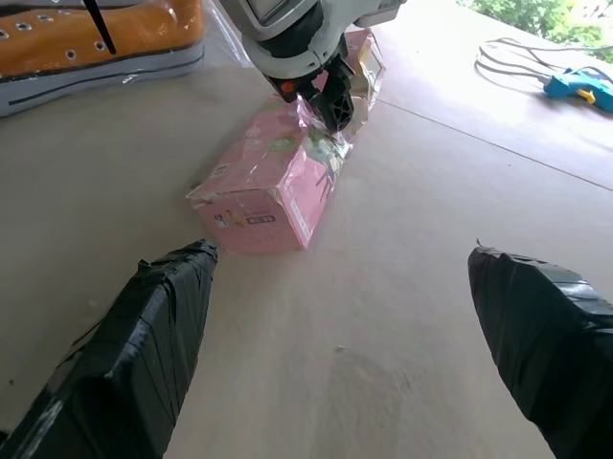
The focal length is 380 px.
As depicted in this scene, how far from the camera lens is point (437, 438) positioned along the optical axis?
0.18m

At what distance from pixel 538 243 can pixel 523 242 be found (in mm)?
13

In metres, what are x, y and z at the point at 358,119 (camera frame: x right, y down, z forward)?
(0.044, -0.086, 0.297)

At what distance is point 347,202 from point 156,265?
19.4 centimetres

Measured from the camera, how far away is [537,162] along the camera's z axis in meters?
0.35

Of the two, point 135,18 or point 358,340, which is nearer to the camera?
point 358,340

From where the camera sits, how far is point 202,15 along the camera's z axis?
1.150 feet

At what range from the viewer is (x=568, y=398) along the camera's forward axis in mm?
64

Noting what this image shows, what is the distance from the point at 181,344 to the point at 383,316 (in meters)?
0.16

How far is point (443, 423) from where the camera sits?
0.603 feet

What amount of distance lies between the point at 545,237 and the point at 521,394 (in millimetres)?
245

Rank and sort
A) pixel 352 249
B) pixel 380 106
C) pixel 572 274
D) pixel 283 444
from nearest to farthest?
pixel 572 274 < pixel 283 444 < pixel 352 249 < pixel 380 106

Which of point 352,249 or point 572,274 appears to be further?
point 352,249

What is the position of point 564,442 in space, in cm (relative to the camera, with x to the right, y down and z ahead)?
(4.7, 3.8, 6.6)

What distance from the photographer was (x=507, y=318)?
0.08m

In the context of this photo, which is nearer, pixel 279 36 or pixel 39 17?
pixel 279 36

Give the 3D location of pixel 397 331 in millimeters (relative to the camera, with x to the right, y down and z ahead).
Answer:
(53, 58, 211)

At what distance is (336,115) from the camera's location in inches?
10.20

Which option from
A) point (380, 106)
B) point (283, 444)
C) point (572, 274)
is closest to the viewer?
point (572, 274)

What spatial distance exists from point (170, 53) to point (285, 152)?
18.5cm

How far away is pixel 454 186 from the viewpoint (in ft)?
0.96

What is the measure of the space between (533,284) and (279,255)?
0.17m

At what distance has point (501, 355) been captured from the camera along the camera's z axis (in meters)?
0.09
